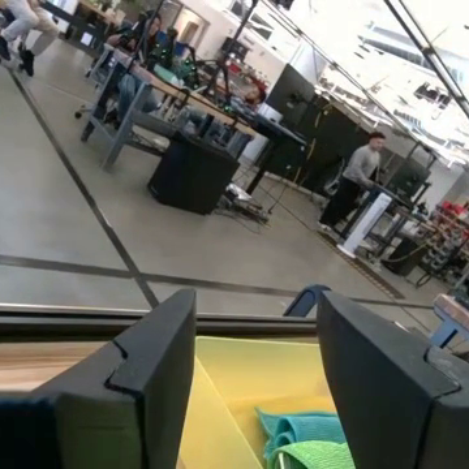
Lateral shift needed to align the end effector with the teal towel at (301,426)? right 5.2 centimetres
Quick check: fingertips to the basket at (229,383), along the approach axis, how far? 19.9 centimetres
How much up or down, in tool terms, separates the jaws' aim from the teal towel at (301,426)? down 21.2 centimetres
what's the in-plane offset to the basket at (229,383) from the tool tip's line left 0.8 centimetres, down 18.4 centimetres
would 9 centimetres of forward travel leave the gripper short of the teal towel at (301,426) yes
